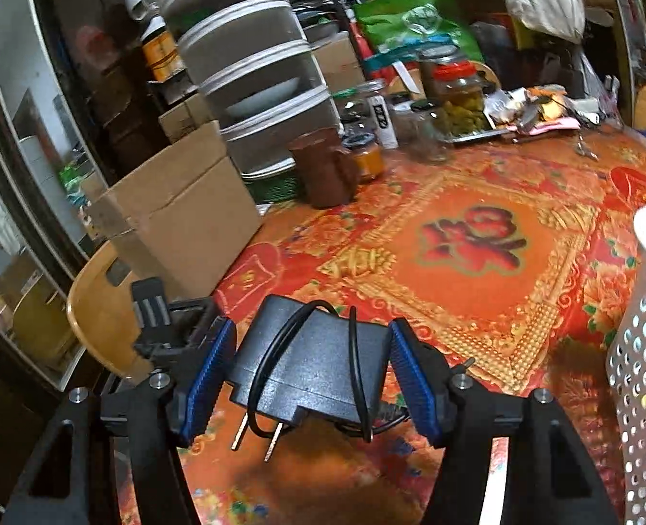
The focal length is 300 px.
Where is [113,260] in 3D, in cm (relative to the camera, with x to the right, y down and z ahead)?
(-47.4, 0.2, 55.5)

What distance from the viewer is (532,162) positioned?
1.345 feet

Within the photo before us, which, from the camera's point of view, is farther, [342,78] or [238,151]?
[342,78]

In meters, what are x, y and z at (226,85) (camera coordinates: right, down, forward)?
(-0.196, -0.359, 0.507)

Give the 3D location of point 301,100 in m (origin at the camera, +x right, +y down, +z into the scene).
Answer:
(-0.042, -0.328, 0.541)

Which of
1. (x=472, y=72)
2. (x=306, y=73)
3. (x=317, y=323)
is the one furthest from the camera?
(x=306, y=73)

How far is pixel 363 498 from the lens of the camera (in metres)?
0.175

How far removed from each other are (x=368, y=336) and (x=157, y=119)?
1.435m

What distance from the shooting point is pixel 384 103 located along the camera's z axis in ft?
1.811

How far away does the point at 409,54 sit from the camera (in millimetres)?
902

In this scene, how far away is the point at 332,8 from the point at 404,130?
0.696 metres

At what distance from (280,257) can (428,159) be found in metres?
0.344

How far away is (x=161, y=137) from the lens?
112.9 cm

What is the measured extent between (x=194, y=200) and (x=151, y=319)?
21.2cm

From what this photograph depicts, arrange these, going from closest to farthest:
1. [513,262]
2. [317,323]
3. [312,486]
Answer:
[317,323] < [312,486] < [513,262]

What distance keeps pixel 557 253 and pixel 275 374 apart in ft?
1.104

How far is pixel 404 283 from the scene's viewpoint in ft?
1.099

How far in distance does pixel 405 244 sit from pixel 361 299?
0.335 feet

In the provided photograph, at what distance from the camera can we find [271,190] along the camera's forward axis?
2.086ft

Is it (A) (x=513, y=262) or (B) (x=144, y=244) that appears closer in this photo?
(A) (x=513, y=262)

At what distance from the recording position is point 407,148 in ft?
1.964

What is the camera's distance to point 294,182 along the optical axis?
23.95 inches

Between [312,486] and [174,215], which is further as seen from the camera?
[174,215]
